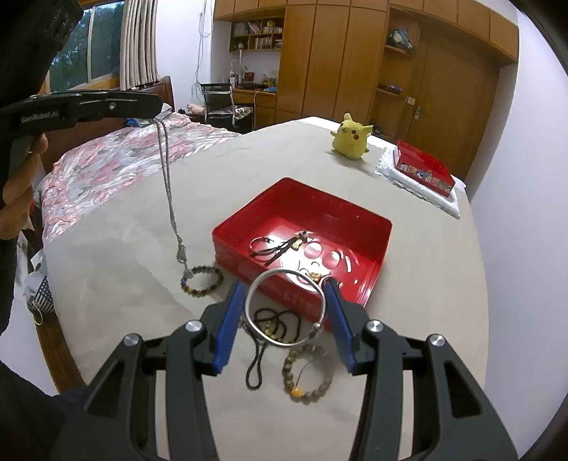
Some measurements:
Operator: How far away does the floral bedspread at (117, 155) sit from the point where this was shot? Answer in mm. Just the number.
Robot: 1380
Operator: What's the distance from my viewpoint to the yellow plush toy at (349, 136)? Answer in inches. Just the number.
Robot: 27.2
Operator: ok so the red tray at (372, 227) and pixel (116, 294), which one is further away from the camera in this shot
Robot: red tray at (372, 227)
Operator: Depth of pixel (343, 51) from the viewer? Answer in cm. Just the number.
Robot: 152.6
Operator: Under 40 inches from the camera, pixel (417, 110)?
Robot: No
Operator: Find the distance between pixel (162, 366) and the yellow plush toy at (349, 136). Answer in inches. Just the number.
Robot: 31.1
